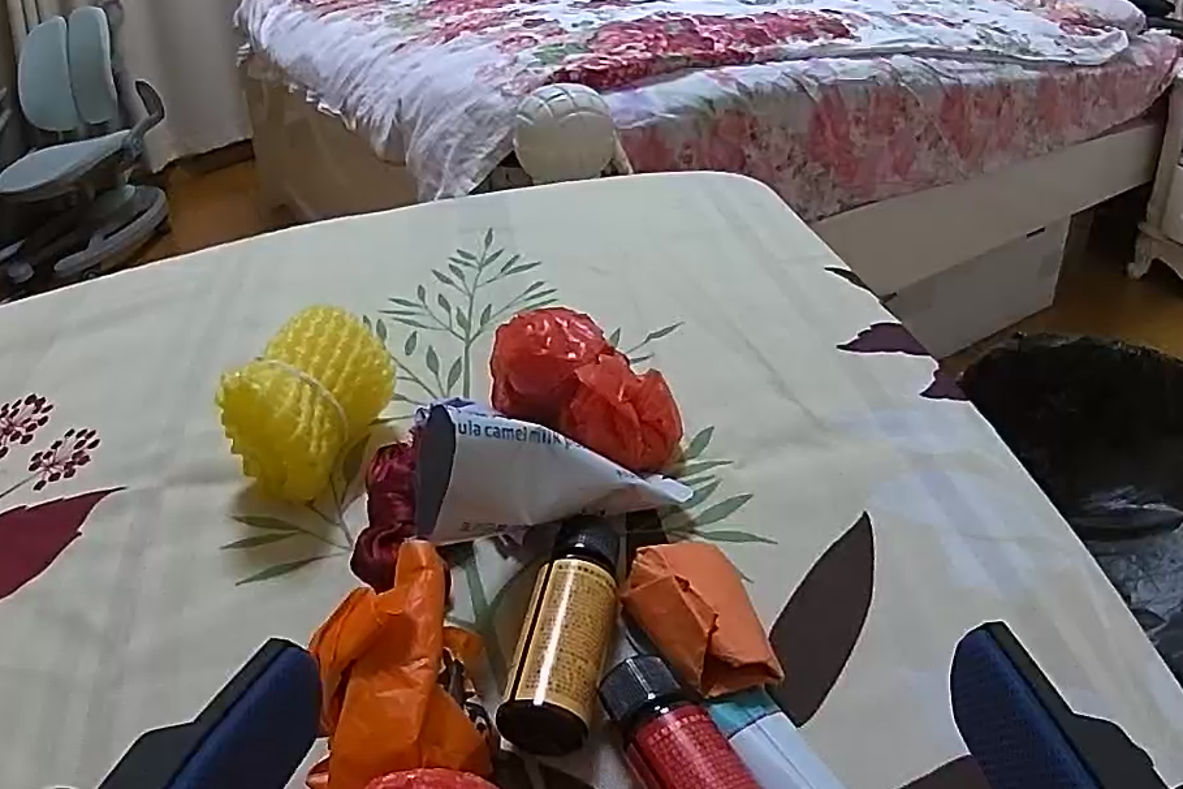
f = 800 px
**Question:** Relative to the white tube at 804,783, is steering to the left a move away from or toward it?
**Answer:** away from

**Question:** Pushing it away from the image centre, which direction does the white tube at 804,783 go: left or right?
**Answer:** right

